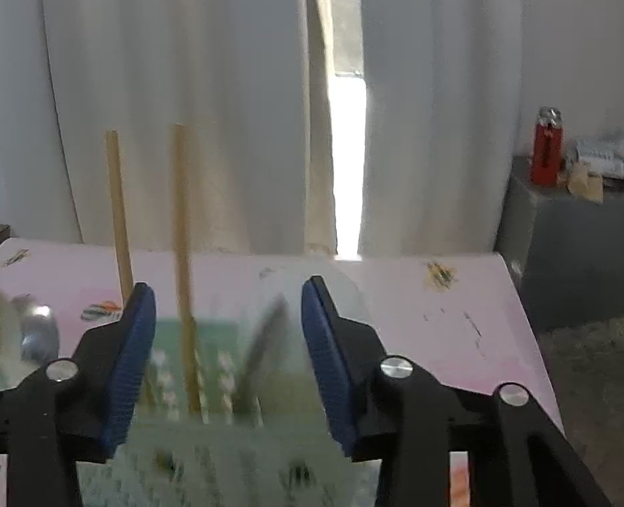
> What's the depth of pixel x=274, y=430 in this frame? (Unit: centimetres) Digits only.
15.2
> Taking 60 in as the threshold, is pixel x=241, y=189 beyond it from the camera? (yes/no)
no
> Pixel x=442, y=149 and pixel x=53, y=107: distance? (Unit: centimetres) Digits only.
117.7
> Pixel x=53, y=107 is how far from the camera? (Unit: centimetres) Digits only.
103.6
